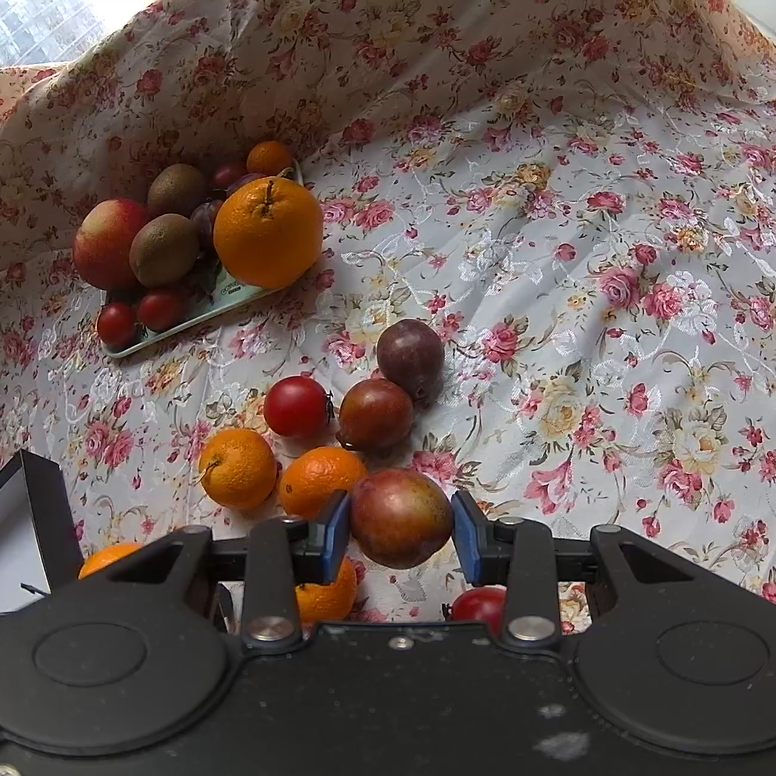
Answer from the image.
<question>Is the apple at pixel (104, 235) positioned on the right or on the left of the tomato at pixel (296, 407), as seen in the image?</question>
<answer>left</answer>
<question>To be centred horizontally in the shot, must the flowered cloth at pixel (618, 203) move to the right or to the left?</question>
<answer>left</answer>
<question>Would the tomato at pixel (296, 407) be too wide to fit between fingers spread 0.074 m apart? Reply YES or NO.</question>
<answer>NO</answer>
